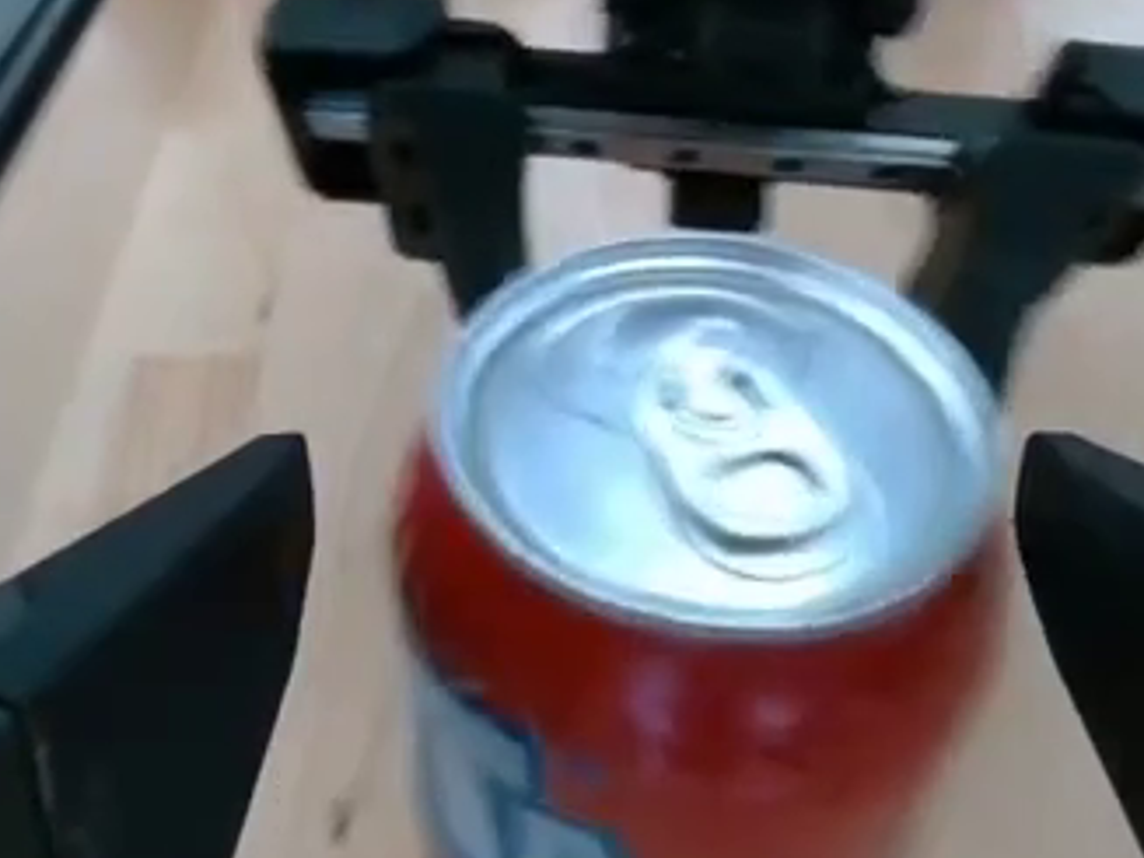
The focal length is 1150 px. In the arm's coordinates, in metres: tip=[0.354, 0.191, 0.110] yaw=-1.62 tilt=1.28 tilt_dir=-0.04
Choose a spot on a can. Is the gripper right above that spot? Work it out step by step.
Can: pixel (718, 558)
Spot straight below the gripper: (669, 511)
Gap right in the image ≈ 0.003 m
Gap up in the image ≈ -0.013 m
Image right, in the arm's axes = (cos(yaw), sin(yaw)) = (cos(-1.62), sin(-1.62)) = (-0.049, -0.999)
Image up, in the arm's axes = (-sin(yaw), cos(yaw)) = (0.999, -0.049)
Move = gap right * image right + gap up * image up = 0.003 * (-0.049, -0.999) + (-0.013) * (0.999, -0.049) = (-0.013, -0.002) m
Goal = tip + move = (0.354, 0.191) + (-0.013, -0.002) = (0.341, 0.189) m
Length of the move = sqrt((-0.013)^2 + (-0.002)^2) = 0.013 m
Lined up (within 0.02 m)? 0.013 < 0.02, so yes
